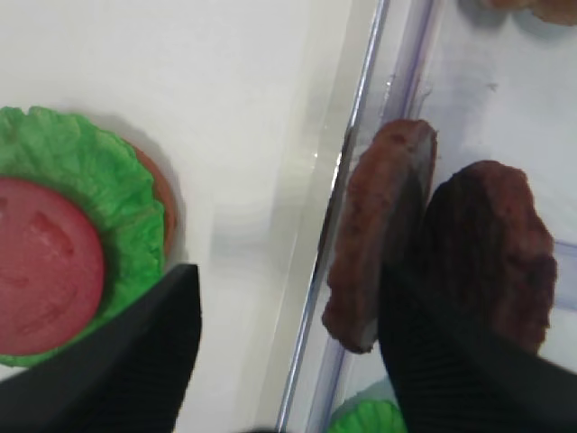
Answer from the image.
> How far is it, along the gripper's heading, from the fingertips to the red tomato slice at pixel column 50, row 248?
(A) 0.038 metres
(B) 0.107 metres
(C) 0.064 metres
C
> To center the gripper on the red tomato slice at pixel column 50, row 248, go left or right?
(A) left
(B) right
A
